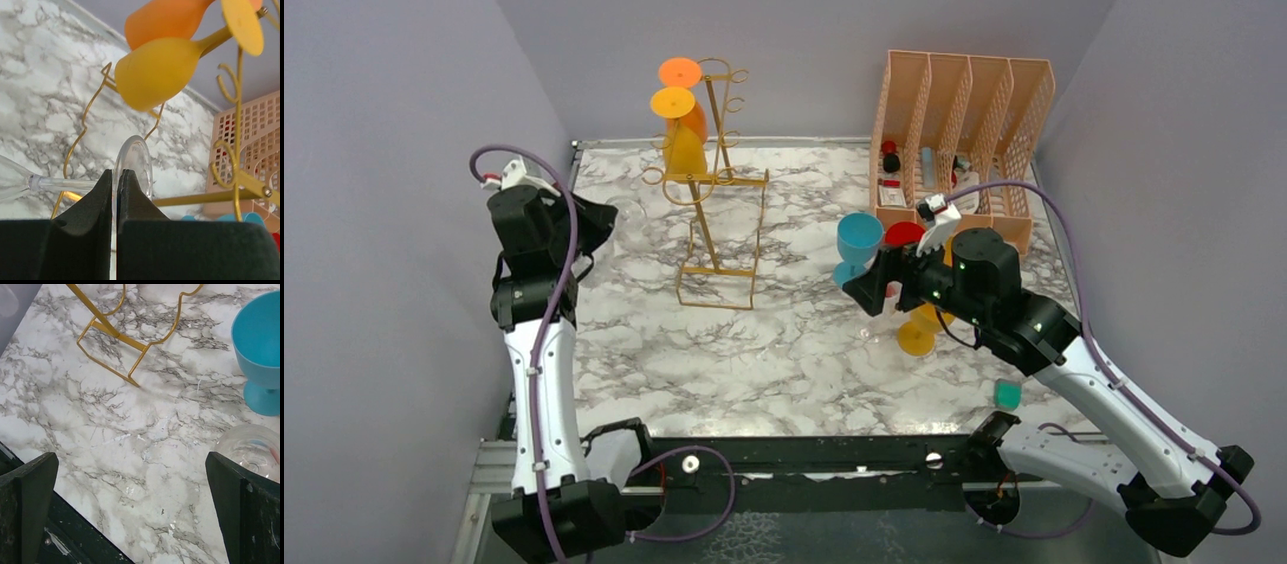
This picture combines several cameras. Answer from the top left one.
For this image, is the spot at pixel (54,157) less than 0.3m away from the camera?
no

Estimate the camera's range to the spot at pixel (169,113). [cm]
66.9cm

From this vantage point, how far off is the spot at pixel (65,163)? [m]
0.448m

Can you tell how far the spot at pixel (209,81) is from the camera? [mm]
722mm

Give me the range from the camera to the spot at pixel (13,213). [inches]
15.0in

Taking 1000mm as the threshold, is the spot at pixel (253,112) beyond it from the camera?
no

